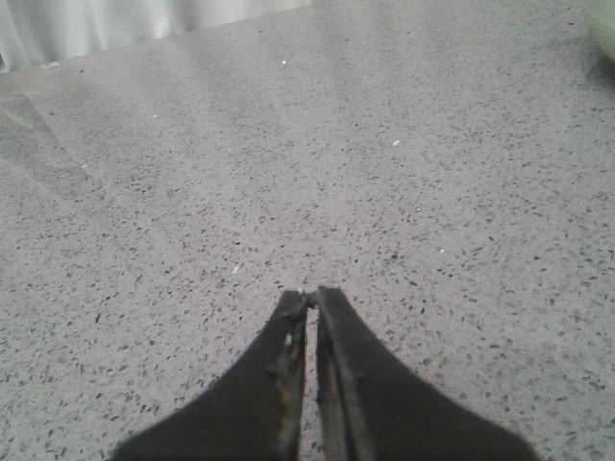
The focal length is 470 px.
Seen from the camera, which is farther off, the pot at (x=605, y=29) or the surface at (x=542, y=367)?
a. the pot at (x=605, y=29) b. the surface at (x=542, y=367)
a. the pot at (x=605, y=29)
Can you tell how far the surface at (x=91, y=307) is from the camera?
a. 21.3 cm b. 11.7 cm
a. 21.3 cm
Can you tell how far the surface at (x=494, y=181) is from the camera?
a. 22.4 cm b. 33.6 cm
a. 22.4 cm
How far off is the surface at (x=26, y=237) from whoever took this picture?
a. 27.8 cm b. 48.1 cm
a. 27.8 cm
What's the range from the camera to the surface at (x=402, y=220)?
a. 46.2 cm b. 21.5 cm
b. 21.5 cm
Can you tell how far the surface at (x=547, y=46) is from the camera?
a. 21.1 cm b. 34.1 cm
b. 34.1 cm
